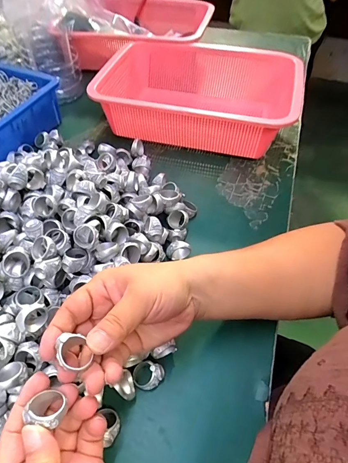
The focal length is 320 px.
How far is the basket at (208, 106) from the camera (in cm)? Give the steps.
Opposite edges: (88, 84), (301, 109)
True span ≈ 35.5 cm
Apparent span = sqrt((301 - 88)^2 + (109 - 84)^2) = 214 px
Distance from the camera = focal length * true span / apparent span = 320 * 35.5 / 214 = 53.1 cm
